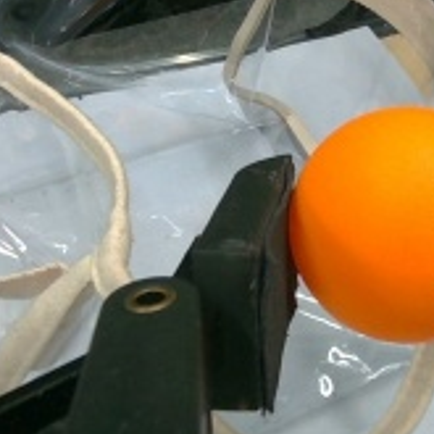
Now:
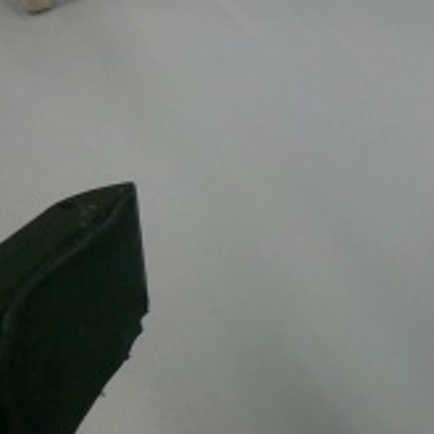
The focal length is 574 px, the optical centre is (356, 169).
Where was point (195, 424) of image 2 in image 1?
out of view
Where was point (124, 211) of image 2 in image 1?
on the gripper
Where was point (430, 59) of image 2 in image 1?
out of view
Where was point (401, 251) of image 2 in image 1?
out of view
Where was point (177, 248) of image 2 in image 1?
out of view
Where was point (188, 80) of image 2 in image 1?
out of view
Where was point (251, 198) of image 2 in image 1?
out of view
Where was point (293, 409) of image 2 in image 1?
out of view
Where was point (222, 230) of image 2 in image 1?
out of view
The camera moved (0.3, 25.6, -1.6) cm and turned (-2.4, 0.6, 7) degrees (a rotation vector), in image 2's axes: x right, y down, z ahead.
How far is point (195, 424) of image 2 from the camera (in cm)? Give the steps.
In image 1: out of view, so can't triangulate
Estimated depth: about 15.9 cm
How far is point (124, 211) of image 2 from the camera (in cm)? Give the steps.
In image 1: it moves with the camera, so can't triangulate
Estimated depth: about 8.0 cm
